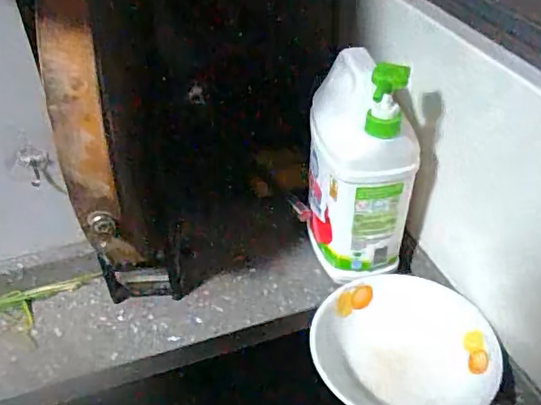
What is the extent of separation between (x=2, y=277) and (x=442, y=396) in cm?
49.7

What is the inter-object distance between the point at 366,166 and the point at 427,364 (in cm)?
20.7

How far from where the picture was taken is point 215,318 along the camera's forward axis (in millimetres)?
598

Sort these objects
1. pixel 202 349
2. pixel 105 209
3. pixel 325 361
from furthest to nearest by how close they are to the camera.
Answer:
1. pixel 202 349
2. pixel 325 361
3. pixel 105 209

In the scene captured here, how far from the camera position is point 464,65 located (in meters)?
0.484

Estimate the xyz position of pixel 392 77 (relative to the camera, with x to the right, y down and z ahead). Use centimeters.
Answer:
(10.1, -10.3, 46.0)

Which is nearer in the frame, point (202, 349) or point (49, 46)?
point (49, 46)

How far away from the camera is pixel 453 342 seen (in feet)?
1.738

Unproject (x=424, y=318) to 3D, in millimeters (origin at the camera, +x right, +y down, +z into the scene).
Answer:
(158, 119, 548)

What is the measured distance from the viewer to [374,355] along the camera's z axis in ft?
1.800

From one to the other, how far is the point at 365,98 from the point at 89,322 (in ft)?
1.255

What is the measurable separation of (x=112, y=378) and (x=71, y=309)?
10.9cm

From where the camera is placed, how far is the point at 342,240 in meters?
0.577

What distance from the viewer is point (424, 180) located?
587mm

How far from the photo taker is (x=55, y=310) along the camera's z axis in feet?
1.993

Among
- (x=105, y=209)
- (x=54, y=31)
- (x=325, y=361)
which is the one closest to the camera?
(x=54, y=31)

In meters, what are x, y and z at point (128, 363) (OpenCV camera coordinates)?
(-0.150, 0.172, 0.558)

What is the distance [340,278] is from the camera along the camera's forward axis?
1.986 feet

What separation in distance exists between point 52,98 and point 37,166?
18.7 centimetres

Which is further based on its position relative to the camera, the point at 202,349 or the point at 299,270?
the point at 299,270

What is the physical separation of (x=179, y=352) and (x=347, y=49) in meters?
0.361

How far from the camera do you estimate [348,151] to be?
51.7cm
